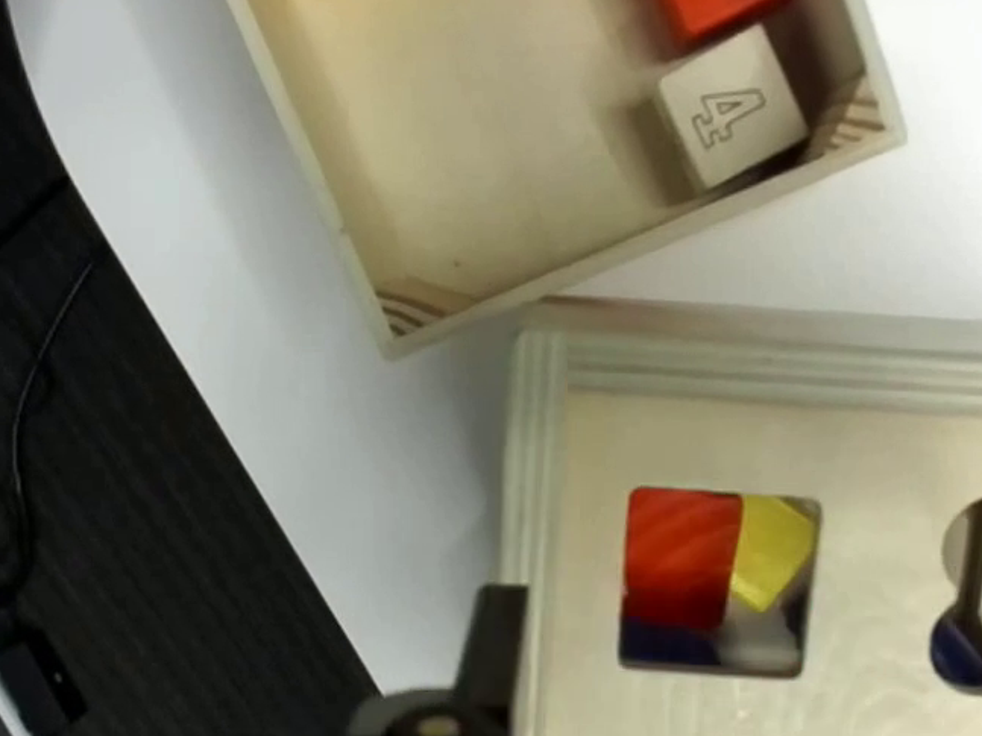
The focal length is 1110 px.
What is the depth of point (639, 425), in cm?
19.5
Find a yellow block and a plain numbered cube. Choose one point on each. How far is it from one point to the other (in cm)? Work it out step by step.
Yellow block: at (780, 531), depth ≈ 21.4 cm
Plain numbered cube: at (732, 114), depth ≈ 28.0 cm
Offset across the image ≈ 10.4 cm
Depth offset = 28.0 - 21.4 = 6.6 cm
Straight-line distance = √(offset across the image² + depth offset²) = √(10.4² + 6.6²) = 12.3 cm
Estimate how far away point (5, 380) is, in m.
1.131
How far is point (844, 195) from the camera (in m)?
0.314
